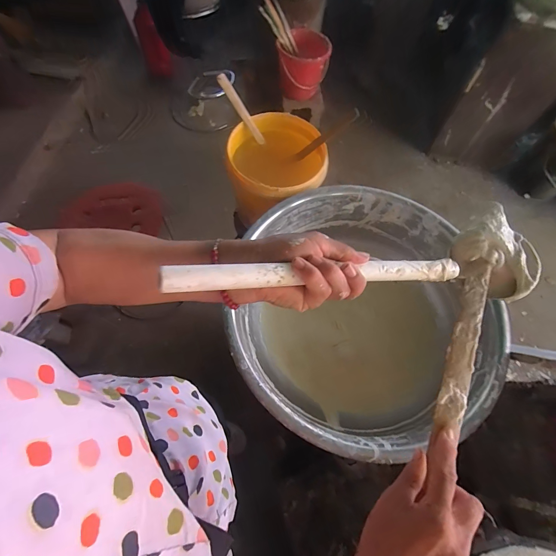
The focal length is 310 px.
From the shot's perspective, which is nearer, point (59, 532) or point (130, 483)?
point (59, 532)

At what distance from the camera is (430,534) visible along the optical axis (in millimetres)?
250

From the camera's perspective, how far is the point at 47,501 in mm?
165

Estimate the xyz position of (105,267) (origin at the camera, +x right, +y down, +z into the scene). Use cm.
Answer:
(-15.6, -1.0, 27.7)

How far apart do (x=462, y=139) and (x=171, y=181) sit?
5.382 feet

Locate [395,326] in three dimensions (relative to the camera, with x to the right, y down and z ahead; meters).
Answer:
(0.305, 0.126, 0.801)

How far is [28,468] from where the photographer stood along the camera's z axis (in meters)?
0.165

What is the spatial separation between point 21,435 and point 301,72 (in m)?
1.752

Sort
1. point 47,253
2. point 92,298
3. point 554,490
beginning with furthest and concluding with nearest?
point 554,490
point 92,298
point 47,253

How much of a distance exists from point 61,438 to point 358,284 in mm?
241

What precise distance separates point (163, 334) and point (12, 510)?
118.3cm

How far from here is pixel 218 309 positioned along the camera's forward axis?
1.280 meters

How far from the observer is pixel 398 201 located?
76.1cm

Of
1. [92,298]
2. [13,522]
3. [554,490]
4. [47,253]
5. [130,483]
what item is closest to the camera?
[13,522]

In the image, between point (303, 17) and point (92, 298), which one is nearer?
point (92, 298)

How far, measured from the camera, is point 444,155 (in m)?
1.661

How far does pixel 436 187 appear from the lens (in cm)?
177.2

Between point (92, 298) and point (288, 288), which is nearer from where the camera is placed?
point (288, 288)

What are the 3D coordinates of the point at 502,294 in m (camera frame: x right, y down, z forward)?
(0.249, 0.019, 0.341)

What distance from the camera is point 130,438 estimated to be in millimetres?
234

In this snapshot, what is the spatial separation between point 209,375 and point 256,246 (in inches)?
42.12

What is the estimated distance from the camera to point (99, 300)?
0.308 m

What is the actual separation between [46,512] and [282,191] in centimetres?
68.8
